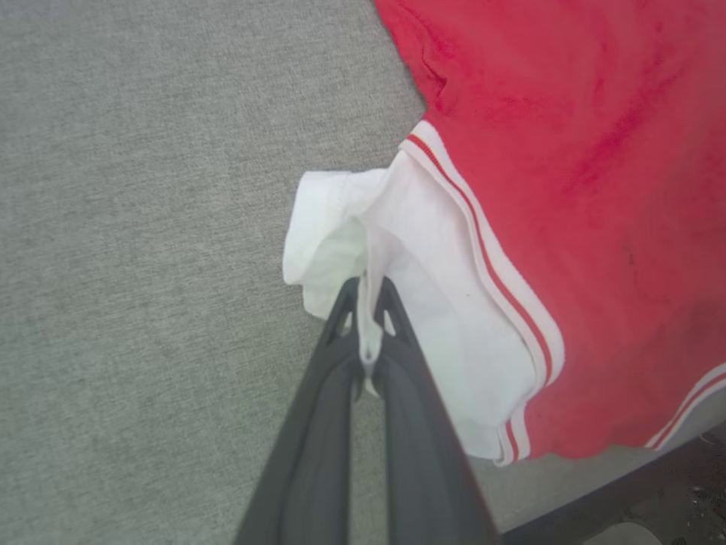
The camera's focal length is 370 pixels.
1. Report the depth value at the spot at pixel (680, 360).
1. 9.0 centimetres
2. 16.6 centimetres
2
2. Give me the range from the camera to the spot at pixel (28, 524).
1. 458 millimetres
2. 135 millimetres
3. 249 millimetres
2
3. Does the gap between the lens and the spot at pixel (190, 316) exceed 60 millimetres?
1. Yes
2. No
1
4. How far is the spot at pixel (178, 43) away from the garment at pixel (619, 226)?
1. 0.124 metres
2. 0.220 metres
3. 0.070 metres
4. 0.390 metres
2
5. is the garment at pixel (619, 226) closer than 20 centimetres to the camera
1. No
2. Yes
2
